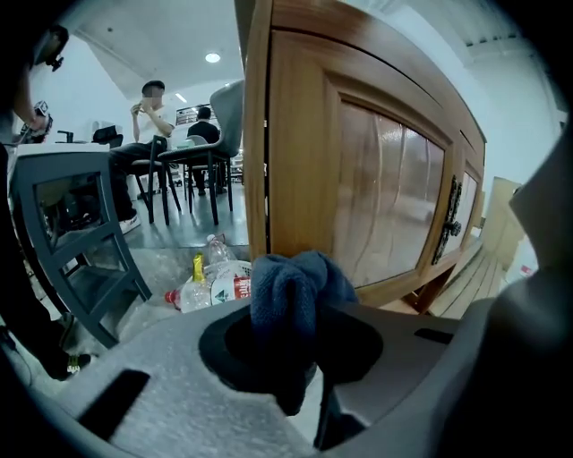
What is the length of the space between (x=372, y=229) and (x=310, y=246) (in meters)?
0.067

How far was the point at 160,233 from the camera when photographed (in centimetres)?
62.7

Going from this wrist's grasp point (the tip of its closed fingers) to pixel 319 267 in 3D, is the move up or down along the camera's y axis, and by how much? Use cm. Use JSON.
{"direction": "up", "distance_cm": 2.4}

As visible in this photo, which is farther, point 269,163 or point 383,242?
point 383,242

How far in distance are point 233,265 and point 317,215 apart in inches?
16.51

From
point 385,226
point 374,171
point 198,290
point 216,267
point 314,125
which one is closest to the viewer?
point 314,125

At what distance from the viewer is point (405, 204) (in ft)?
0.373

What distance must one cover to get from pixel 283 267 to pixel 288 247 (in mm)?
17

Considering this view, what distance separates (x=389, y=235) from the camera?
12.4 centimetres

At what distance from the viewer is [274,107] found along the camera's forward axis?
6.2 centimetres

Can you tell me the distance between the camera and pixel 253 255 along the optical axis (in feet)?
0.330

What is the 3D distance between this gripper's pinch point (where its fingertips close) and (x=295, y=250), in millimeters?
38

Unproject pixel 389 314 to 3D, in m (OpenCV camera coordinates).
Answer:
(0.058, 0.049, 0.057)

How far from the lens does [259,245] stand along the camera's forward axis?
0.090m

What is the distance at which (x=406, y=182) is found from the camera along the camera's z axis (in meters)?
0.105

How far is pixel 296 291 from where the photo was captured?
7.5 centimetres

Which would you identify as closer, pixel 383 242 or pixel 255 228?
pixel 255 228

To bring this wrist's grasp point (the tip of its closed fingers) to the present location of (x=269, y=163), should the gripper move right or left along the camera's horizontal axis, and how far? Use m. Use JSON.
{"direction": "left", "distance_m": 0.018}

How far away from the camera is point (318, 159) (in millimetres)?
78

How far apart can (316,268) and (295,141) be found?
8.5cm

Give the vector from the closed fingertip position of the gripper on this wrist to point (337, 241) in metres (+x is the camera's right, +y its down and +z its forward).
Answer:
(0.036, -0.040, 0.002)

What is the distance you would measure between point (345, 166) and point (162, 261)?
30.09 inches

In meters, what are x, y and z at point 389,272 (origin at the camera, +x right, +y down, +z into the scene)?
(0.139, 0.062, 0.151)

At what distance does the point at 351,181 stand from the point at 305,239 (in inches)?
2.23

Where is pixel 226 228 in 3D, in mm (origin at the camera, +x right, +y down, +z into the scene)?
(-329, 10, 712)

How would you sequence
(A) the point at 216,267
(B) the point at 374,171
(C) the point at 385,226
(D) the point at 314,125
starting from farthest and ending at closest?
(A) the point at 216,267, (C) the point at 385,226, (B) the point at 374,171, (D) the point at 314,125

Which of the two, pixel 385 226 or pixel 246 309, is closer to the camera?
pixel 246 309
